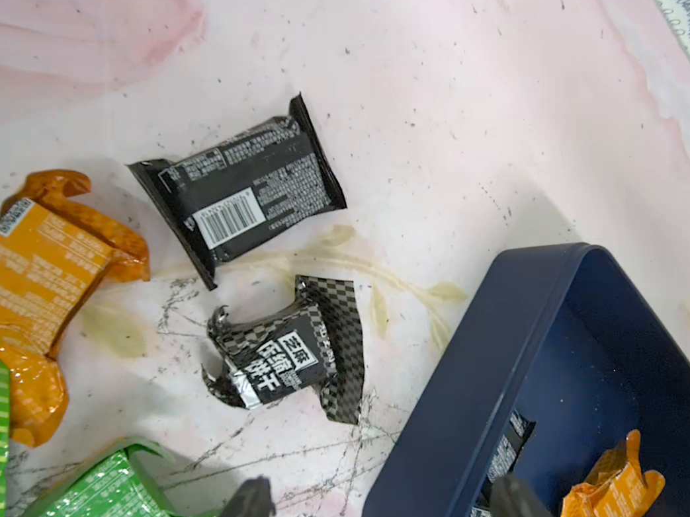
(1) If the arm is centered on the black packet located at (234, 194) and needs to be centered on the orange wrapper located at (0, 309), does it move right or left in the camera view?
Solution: left
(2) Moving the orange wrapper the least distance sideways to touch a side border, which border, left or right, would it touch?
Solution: left
